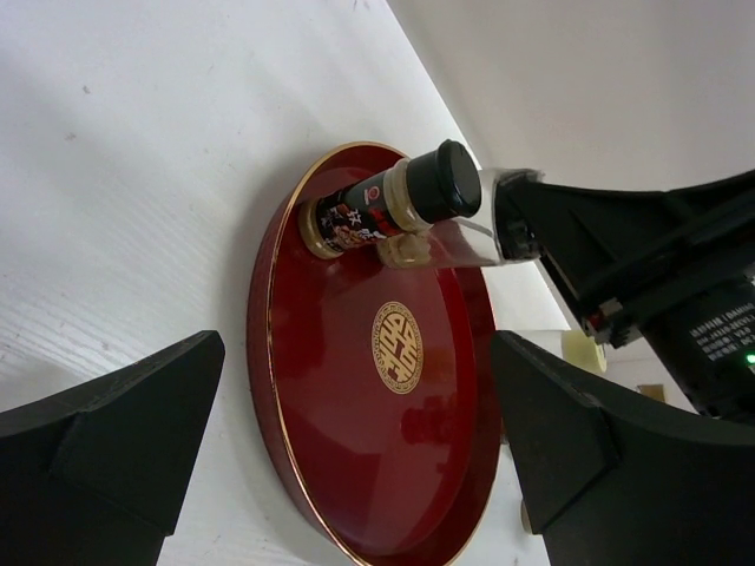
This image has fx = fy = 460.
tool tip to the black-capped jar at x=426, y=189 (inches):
4.5
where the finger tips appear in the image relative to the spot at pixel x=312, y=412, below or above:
above
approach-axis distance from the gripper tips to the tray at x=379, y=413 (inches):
2.1
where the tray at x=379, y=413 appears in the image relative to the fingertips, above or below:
below
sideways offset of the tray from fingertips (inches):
right: 0.5
